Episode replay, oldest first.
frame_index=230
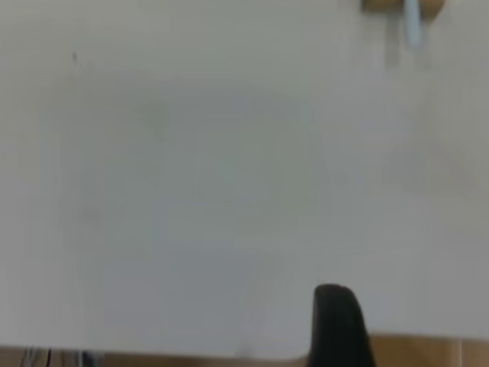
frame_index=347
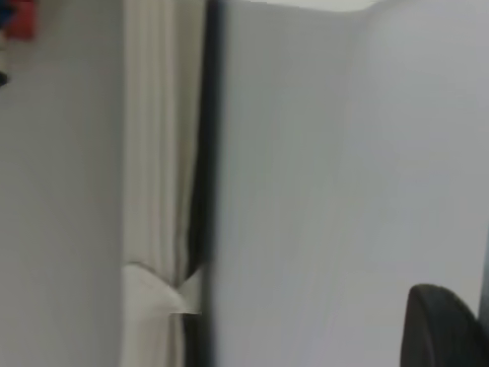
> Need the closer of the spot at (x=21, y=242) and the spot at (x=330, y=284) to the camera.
The spot at (x=330, y=284) is the nearer one.
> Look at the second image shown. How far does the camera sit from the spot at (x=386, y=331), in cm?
That's 62.0 cm.
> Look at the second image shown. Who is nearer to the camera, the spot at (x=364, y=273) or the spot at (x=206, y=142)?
The spot at (x=364, y=273) is closest.
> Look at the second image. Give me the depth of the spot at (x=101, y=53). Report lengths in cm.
Approximately 148.1 cm.
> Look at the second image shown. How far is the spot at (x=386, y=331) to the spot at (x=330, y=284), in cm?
My estimate is 12.8 cm.
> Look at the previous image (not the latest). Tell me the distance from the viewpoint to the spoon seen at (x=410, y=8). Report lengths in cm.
That's 49.1 cm.
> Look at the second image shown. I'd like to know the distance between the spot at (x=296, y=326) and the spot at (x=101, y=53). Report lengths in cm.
roughly 92.3 cm
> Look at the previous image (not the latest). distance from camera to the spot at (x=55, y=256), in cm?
Somewhere near 47.0 cm.
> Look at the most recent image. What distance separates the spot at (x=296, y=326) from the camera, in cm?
Close to 82.1 cm.
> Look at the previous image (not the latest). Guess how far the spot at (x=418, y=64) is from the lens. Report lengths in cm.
52.2 cm.
